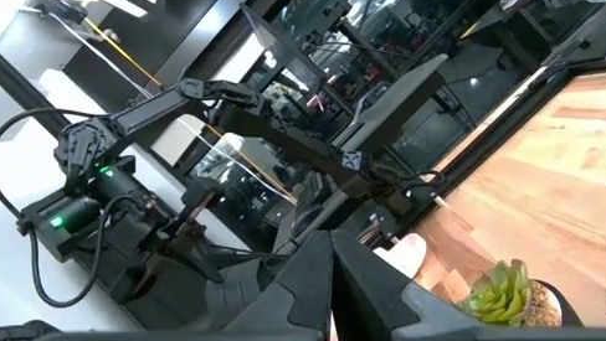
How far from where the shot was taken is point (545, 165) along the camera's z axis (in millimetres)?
566

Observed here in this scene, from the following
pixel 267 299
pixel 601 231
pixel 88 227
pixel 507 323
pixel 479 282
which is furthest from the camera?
pixel 88 227

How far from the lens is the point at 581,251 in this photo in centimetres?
38.9

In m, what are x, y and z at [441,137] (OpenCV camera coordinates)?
(1.266, -0.306, 3.725)

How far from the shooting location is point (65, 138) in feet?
1.611

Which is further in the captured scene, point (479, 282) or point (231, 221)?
point (231, 221)

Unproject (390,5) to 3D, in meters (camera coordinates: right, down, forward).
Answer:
(0.853, -1.614, 3.980)

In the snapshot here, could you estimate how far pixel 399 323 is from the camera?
60mm

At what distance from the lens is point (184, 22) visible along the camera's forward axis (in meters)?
3.610

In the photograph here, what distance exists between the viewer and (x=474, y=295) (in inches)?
12.57

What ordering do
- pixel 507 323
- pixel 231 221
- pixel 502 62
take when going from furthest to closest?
1. pixel 231 221
2. pixel 502 62
3. pixel 507 323

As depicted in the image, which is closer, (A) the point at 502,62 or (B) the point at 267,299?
(B) the point at 267,299

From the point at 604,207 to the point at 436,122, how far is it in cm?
346.3

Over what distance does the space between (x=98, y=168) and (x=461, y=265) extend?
0.474 metres

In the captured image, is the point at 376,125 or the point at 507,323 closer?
the point at 507,323

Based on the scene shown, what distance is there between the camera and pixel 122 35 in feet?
12.028

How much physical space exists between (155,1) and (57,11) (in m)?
1.131

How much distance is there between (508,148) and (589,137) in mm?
176

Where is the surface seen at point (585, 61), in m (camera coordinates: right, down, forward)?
(0.477, -0.185, 0.689)

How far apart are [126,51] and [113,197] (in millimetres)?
3699

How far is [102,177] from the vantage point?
0.468m

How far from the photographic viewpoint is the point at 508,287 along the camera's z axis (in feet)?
0.984

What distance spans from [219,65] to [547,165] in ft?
11.358
